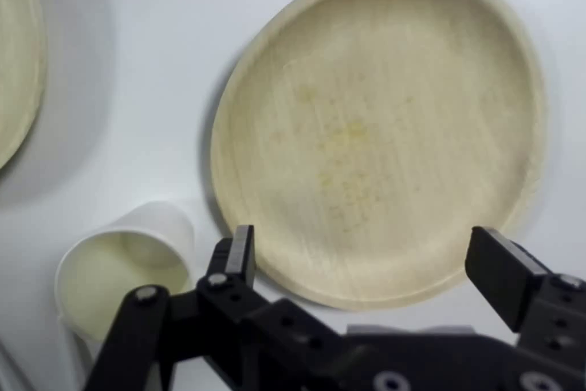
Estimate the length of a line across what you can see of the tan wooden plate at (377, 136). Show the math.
Actual size: about 25.2 cm
Edge pixels: (211, 147), (542, 147)
Apparent size = 542 - 211 = 331 px
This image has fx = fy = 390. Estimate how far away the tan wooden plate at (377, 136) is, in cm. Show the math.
Distance from the camera = focal length * actual size / apparent size = 390 * 25.2 / 331 = 29.7 cm
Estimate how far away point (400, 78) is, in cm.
28.9
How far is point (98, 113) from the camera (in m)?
0.283
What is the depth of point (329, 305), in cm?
34.4
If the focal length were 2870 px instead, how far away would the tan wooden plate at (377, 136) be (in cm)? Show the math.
Distance from the camera = focal length * actual size / apparent size = 2870 * 25.2 / 331 = 218.5 cm
